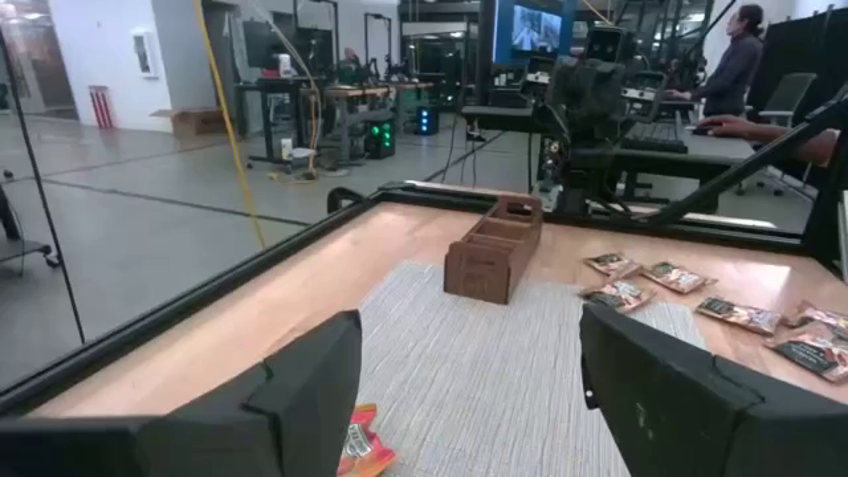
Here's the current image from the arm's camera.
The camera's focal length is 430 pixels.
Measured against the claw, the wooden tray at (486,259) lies right.
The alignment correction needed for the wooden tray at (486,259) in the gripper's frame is 2.2 inches right and 5.2 inches down.
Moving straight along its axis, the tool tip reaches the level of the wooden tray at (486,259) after 14.3 inches.
